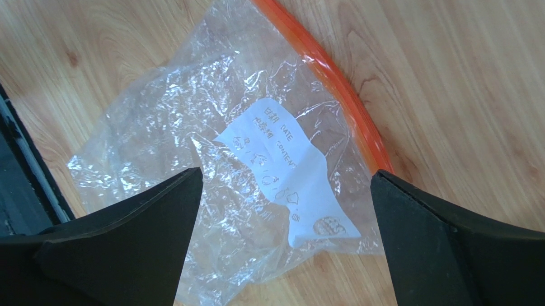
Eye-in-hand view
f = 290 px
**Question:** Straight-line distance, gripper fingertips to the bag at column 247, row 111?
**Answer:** About 7.2 cm.

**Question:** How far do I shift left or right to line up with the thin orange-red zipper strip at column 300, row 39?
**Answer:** Right: 1.2 cm.

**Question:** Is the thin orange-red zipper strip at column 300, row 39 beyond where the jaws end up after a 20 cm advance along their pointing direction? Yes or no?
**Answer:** No.

